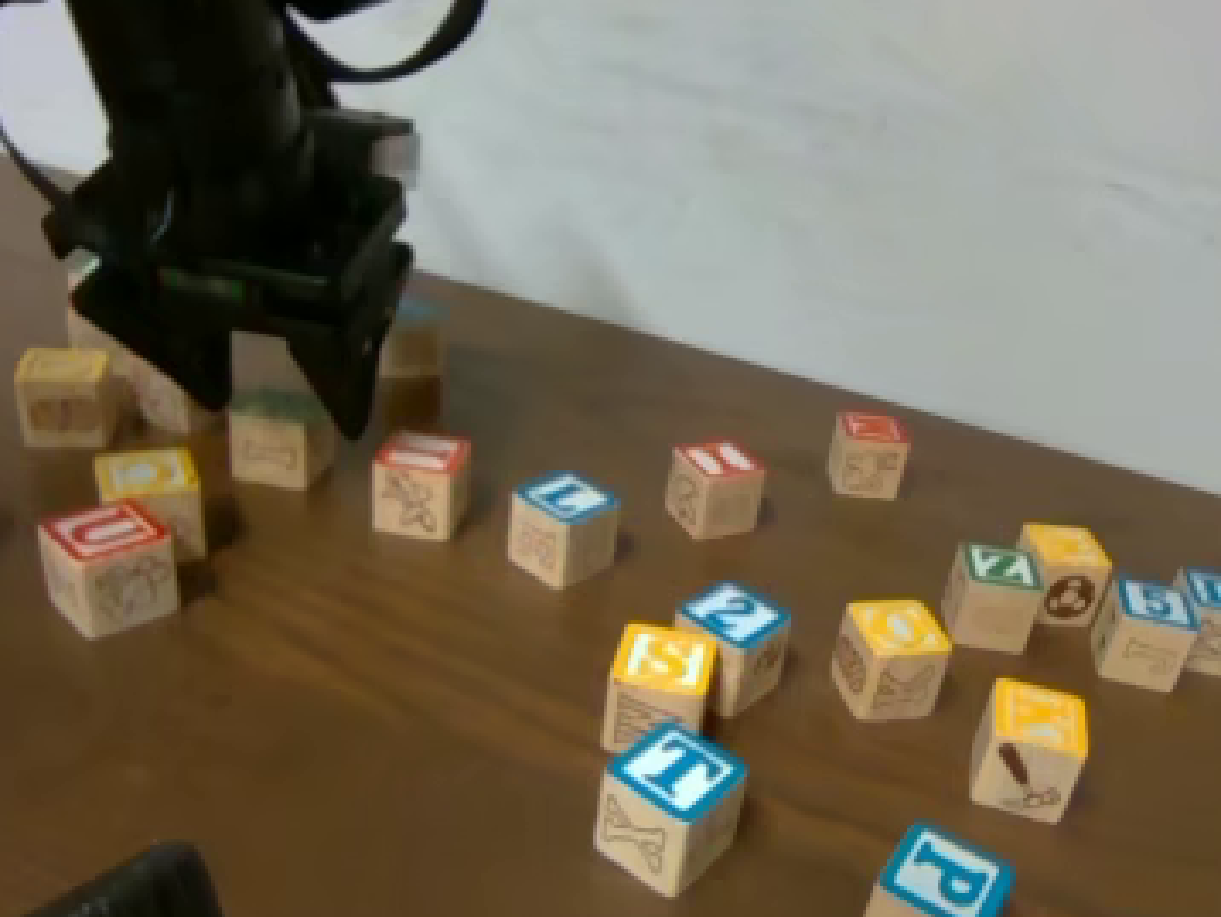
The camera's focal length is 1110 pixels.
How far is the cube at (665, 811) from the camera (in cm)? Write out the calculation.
Real span ≈ 4.1 cm
Opposite edges: (630, 870), (707, 741)
Span in the image = √((707 − 630)² + (870 − 741)²) = 150 px
Distance = focal length × real span ÷ span in the image = 1110 × 4.1 ÷ 150 = 30.3 cm
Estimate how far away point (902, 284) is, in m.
0.600
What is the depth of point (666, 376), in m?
0.604
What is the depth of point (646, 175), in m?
0.612
